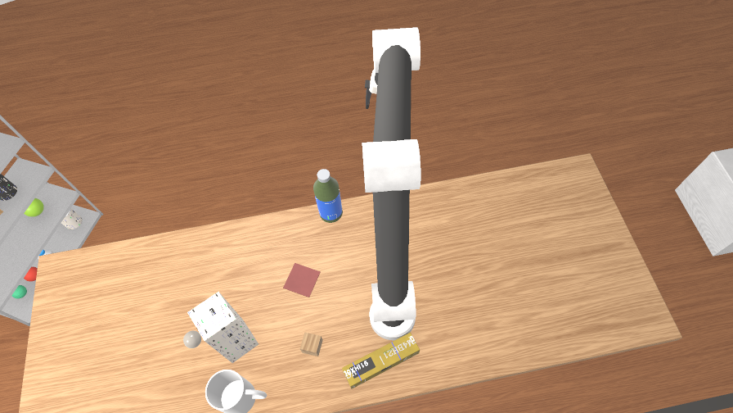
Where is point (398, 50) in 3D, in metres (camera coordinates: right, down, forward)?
(0.062, -0.299, 0.967)

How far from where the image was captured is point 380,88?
92.0 cm

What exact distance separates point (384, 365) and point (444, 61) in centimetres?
201.4

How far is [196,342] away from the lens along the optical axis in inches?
45.76

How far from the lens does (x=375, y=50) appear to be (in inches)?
38.50

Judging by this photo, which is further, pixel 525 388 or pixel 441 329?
pixel 525 388

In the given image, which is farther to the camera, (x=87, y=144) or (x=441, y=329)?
(x=87, y=144)

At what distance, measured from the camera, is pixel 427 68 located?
106.82 inches

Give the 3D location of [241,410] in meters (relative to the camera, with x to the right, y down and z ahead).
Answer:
(-0.266, 0.436, 1.078)

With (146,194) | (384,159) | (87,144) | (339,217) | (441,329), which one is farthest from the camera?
(87,144)

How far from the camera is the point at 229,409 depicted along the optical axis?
102.1cm

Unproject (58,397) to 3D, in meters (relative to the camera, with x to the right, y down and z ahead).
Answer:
(-0.696, 0.432, 1.141)

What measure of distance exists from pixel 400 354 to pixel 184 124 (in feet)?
6.297

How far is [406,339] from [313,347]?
0.211 metres

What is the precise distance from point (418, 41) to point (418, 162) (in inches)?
12.31

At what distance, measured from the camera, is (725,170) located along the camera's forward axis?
6.541ft

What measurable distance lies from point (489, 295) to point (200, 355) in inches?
27.59

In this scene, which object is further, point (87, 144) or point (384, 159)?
point (87, 144)

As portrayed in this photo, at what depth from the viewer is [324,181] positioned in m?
1.183

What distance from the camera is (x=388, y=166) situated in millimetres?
791

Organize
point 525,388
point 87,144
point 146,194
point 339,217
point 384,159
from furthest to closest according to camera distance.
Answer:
1. point 87,144
2. point 146,194
3. point 525,388
4. point 339,217
5. point 384,159

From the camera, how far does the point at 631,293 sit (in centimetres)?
121.5

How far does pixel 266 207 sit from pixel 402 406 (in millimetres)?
1047
